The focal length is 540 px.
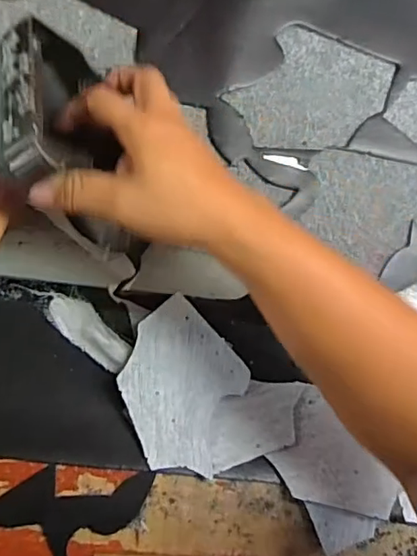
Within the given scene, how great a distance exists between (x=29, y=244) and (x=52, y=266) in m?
0.03

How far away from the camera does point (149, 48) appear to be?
1.399ft

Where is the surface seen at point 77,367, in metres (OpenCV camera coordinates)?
(-0.108, 0.074, 0.445)

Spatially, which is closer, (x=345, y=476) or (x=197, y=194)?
(x=197, y=194)

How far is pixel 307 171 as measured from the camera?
43.8 centimetres

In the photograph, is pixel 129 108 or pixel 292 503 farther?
pixel 292 503

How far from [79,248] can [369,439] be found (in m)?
0.24

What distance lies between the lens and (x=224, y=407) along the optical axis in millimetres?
441

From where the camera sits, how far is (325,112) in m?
0.45

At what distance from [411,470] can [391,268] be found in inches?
6.38

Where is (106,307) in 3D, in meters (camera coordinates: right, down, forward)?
(-0.084, 0.024, 0.441)

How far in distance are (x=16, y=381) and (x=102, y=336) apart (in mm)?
77

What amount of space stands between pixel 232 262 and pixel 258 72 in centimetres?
20.0

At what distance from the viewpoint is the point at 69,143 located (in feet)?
1.17

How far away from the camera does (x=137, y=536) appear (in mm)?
418

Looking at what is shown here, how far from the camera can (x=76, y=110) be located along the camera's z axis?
13.47 inches

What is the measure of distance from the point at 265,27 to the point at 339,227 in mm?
176

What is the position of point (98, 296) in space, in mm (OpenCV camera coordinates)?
(-91, 15, 442)

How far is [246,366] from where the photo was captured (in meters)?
0.45

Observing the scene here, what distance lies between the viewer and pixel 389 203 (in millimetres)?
448

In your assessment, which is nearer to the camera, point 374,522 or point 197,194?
point 197,194
